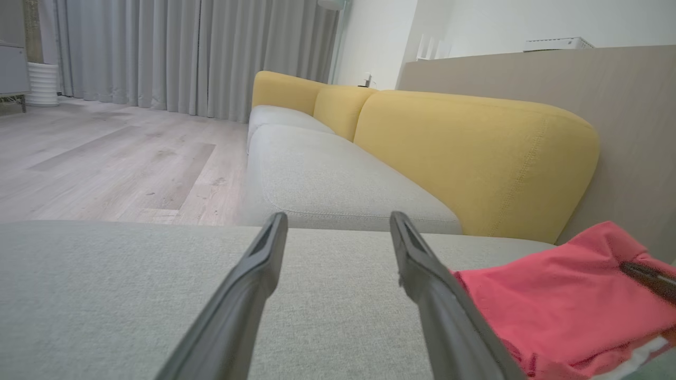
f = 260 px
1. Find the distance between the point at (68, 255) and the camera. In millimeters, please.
~250 mm.
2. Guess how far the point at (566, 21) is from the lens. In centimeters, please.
~103.1 cm.
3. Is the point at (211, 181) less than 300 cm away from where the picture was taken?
Yes.
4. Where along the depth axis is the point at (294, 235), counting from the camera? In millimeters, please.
~377 mm.
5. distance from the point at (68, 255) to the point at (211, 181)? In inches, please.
~49.3 in.
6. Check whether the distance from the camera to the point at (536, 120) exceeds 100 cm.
No.
